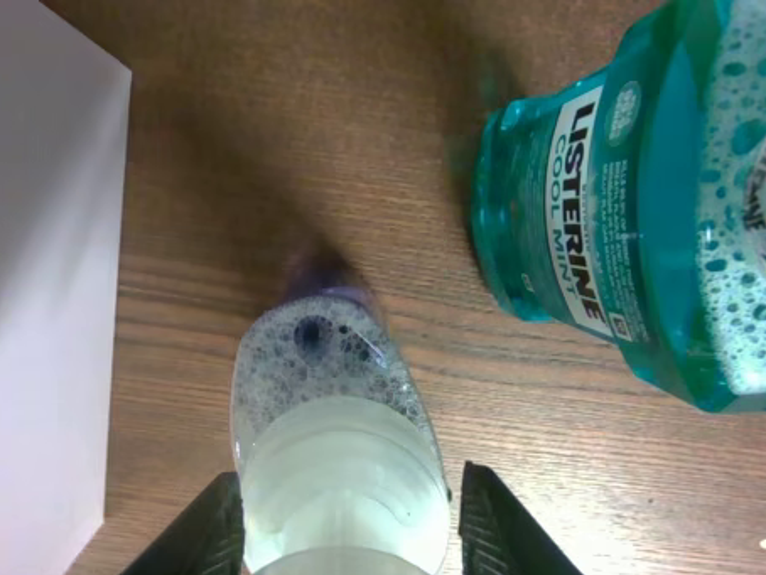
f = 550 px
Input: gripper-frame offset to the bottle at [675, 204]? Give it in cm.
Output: 5.6cm to the right, 4.9cm up, 1.6cm forward
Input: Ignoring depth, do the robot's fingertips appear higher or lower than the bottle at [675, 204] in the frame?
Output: lower
